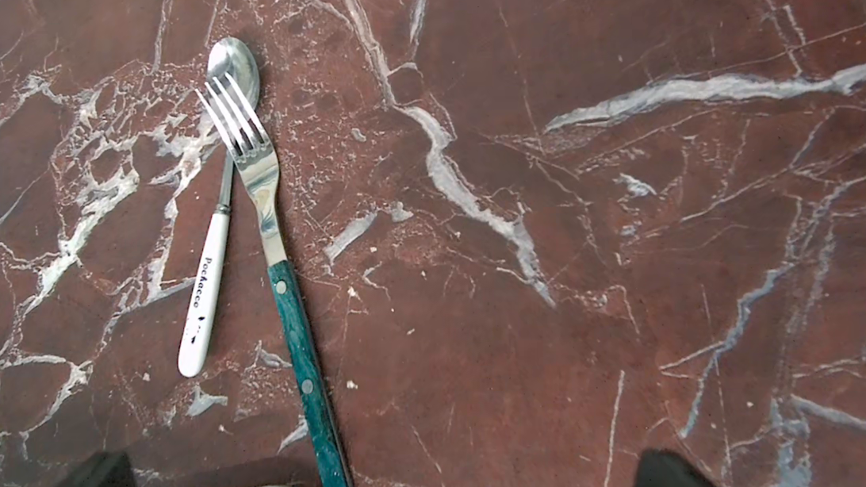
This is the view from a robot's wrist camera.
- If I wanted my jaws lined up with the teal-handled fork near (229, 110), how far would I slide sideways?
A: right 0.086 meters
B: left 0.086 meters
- B
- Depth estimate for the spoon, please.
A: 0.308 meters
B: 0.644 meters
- A
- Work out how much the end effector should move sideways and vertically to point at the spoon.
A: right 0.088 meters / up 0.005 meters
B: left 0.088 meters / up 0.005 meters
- B
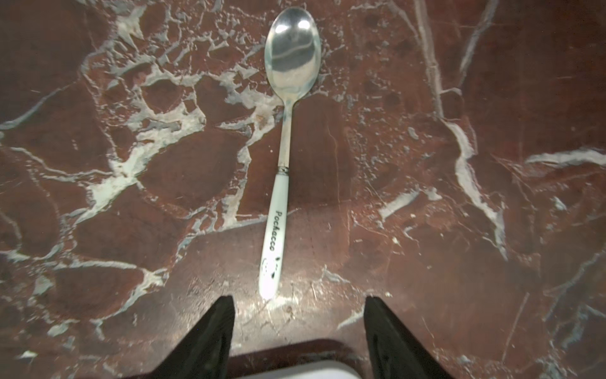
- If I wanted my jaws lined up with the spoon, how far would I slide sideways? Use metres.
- Left 0.004 meters
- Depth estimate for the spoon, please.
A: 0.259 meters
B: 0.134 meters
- B
